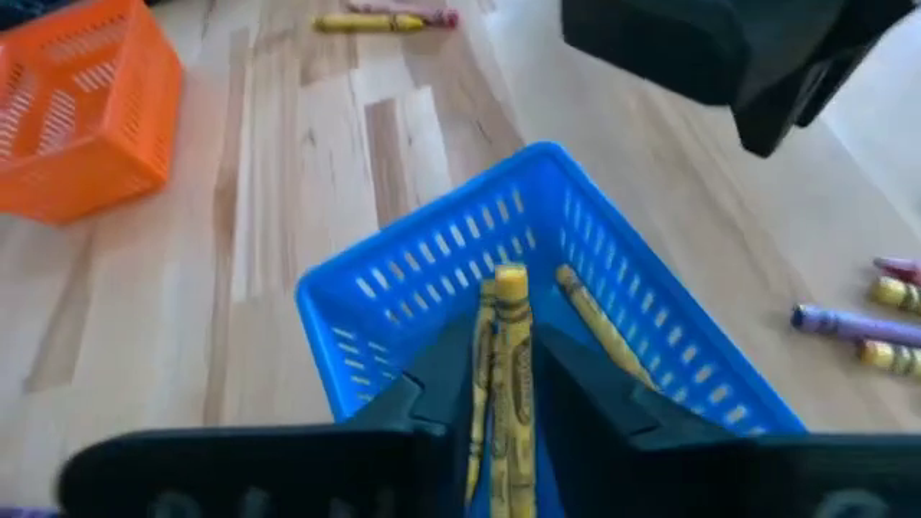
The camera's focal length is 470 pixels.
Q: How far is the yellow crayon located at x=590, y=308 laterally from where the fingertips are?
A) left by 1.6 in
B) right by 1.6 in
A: B
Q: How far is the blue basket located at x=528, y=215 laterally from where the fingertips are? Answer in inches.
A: right by 0.6 in
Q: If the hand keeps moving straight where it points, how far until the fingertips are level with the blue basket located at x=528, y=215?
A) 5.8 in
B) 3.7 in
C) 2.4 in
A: B
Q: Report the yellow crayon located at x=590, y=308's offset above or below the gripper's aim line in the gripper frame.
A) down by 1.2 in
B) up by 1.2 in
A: A
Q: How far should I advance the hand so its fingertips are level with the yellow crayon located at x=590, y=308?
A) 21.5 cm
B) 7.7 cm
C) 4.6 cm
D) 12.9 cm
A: B
